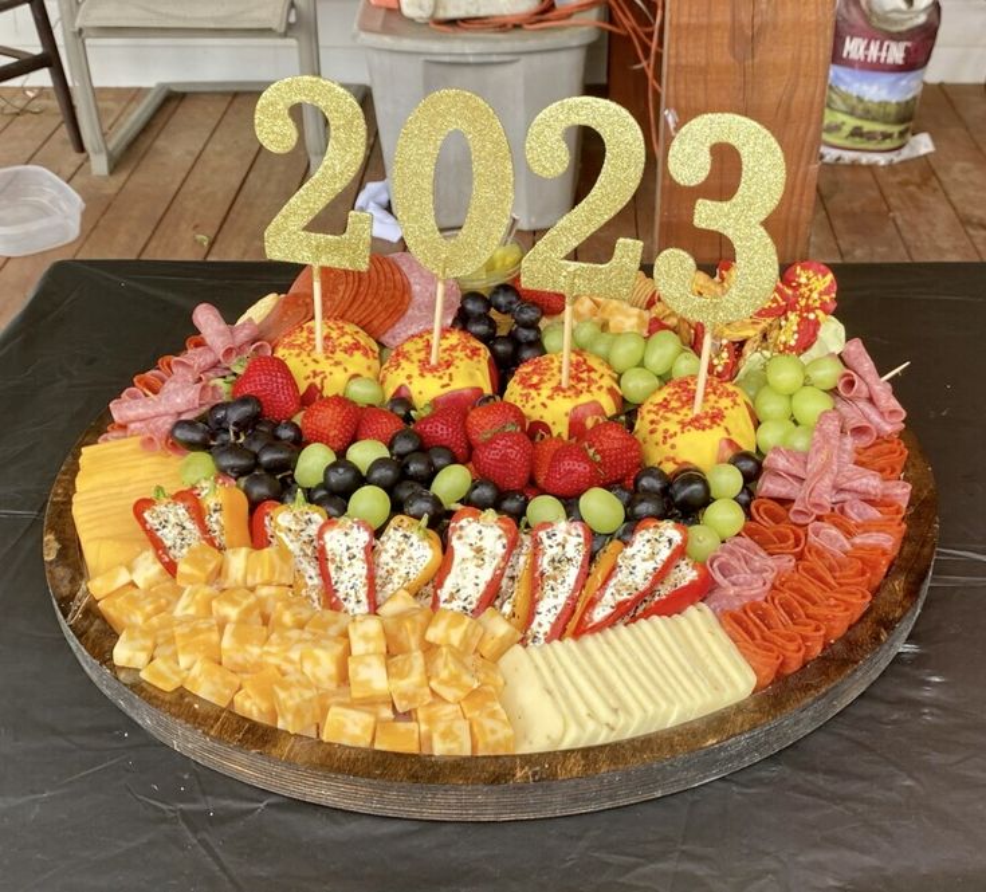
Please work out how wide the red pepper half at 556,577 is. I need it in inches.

1.3 in.

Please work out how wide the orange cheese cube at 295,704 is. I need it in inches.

0.9 in.

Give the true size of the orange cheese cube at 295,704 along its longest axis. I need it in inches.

1.2 in.

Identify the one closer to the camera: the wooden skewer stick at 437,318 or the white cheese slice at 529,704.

The white cheese slice.

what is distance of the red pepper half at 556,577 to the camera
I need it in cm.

96.8 cm.

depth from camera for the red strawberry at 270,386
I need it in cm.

108.5 cm.

